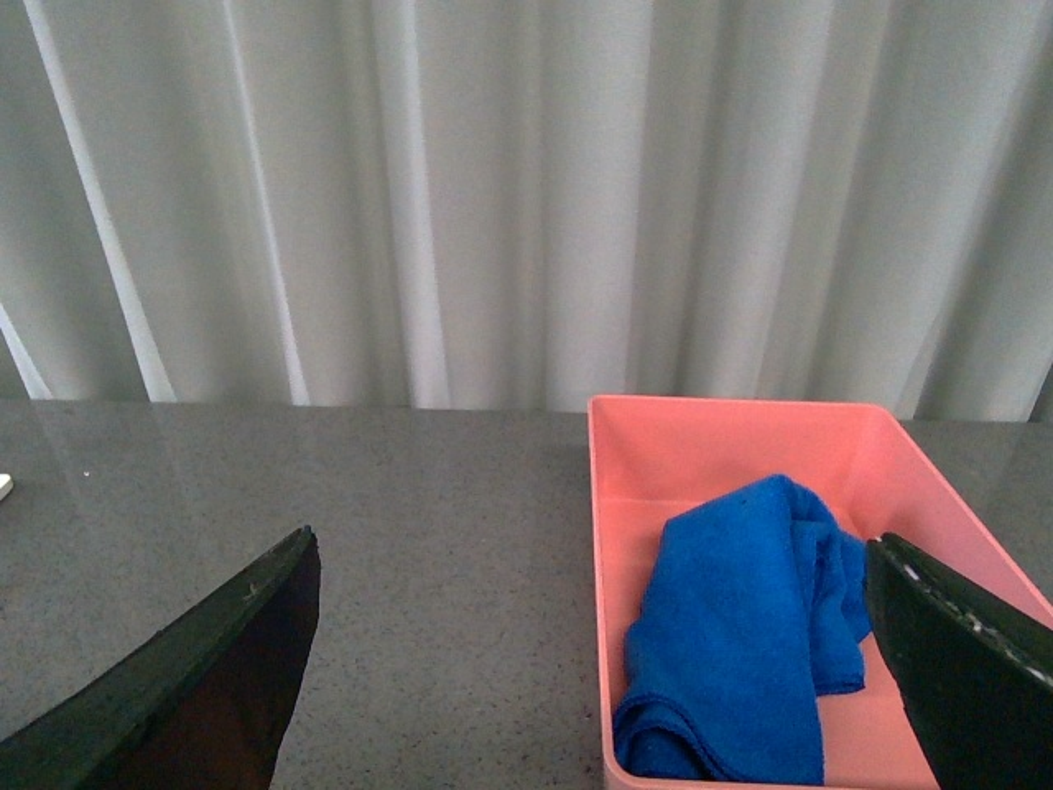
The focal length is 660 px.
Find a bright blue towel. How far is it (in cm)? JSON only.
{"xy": [741, 634], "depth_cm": 39.0}
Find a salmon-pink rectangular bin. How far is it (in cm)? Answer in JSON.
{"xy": [741, 436], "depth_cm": 56.1}
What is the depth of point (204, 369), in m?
0.768
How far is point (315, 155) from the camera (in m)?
0.633
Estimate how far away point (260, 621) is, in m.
0.080
